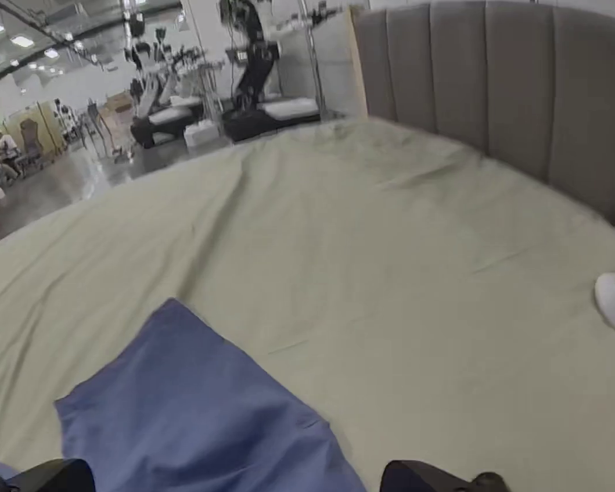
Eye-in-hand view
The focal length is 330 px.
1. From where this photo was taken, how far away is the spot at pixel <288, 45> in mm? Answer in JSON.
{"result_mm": 3349}
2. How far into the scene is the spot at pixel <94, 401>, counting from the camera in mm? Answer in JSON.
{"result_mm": 227}
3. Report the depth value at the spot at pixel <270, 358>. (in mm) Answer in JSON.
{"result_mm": 267}
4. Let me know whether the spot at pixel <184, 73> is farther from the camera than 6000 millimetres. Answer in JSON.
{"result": false}
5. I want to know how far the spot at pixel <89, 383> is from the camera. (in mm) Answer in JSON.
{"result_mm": 246}
